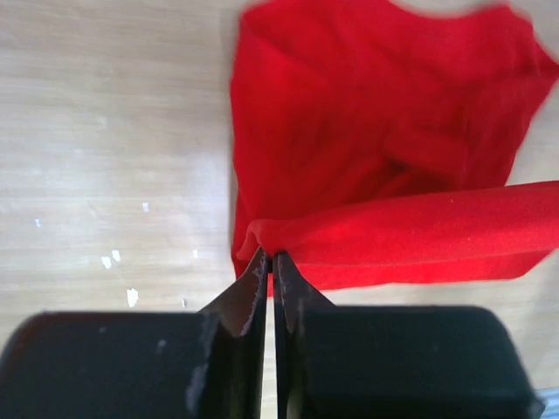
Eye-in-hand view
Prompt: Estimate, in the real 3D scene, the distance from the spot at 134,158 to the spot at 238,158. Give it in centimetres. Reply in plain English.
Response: That's roughly 7.9 centimetres.

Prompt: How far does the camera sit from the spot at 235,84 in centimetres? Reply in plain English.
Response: Roughly 25.3 centimetres from the viewpoint.

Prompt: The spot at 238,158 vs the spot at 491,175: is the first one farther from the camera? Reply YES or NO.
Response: NO

